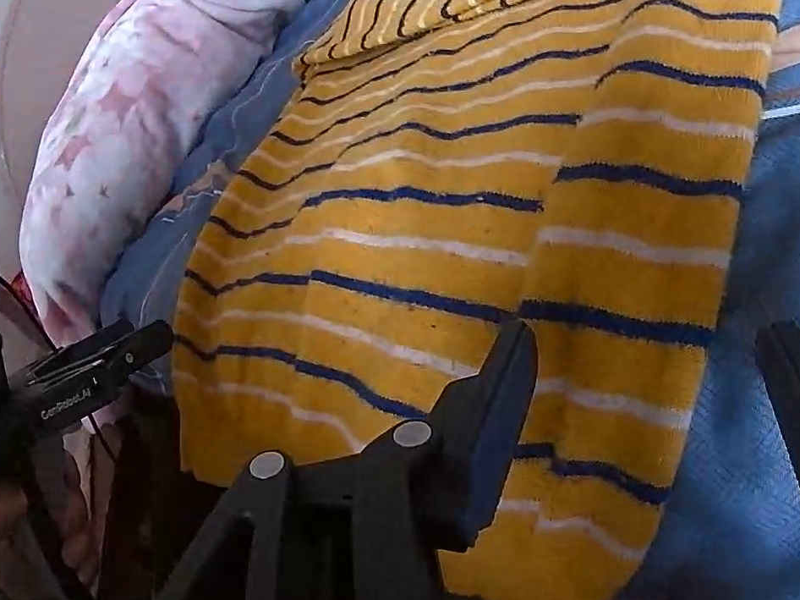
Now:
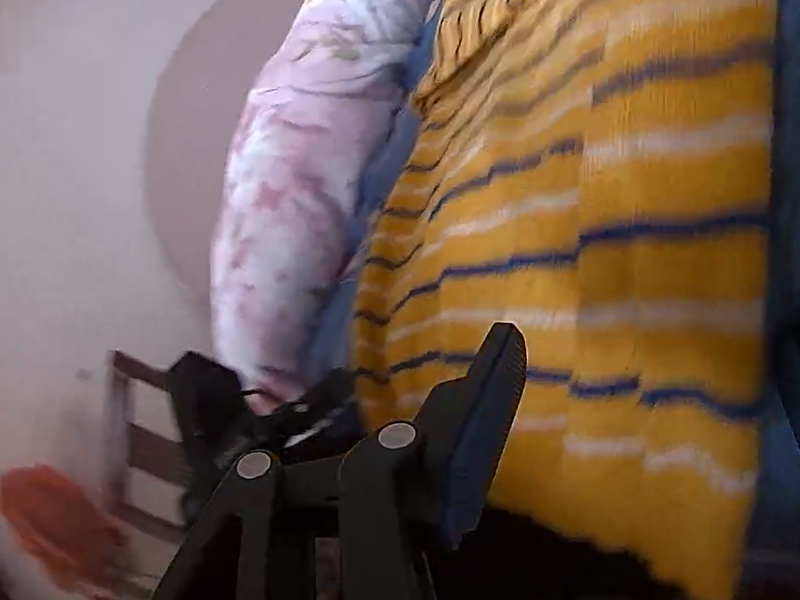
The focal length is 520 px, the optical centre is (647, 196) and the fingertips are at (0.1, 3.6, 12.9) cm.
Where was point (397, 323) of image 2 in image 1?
[234, 301]
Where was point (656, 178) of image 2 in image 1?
[617, 275]
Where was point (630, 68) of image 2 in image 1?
[610, 161]
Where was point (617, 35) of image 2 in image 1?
[596, 118]
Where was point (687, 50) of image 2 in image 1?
[667, 164]
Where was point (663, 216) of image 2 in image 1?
[616, 311]
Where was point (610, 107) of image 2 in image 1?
[580, 190]
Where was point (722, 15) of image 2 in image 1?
[705, 142]
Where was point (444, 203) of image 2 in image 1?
[329, 198]
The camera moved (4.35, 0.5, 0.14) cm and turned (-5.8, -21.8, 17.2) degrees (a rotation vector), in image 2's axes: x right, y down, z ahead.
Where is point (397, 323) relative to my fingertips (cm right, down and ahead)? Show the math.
In image 1: (234, 301)
Lens distortion: too large to triangulate
Depth by eye ~ 28.0 cm
Right of the camera ~ -15.0 cm
Down from the camera ~ 7.6 cm
Offset = (right, down, depth) - fingertips = (-15.0, 7.6, 28.0) - (0.1, 3.6, 12.9) = (-15.1, 4.0, 15.1) cm
Between the fingers? no
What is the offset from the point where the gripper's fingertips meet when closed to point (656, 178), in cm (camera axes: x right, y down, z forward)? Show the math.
In image 1: (617, 275)
Lens distortion: small
Corrected for the turn = (617, 275) rotated by (5.8, 21.8, -17.2) degrees = (836, 200)
Shift in x = 836 - 656 = 180 px
Pixels from centre = 836 - 647 = 189 px
Depth = (focal length * move right - pixels from centre * move ahead) / shift = (520 * 4.35 - 189 * 0.14) / 180 = (2262 - 26.46) / 180 = 2235.54 / 180 = 12.4 cm
Right of the camera = (x - centre x) * depth / focal length = (656 - 647) * 12.4 / 520 = 0.2 cm
Down from the camera = (y - centre y) * depth / focal length = (178 - 196) * 12.4 / 520 = -0.4 cm
Offset = (right, down, depth) - fingertips = (0.2, -0.4, 12.4) - (0.1, 3.6, 12.9) = (0.1, -4.0, -0.5) cm
Between the fingers? no
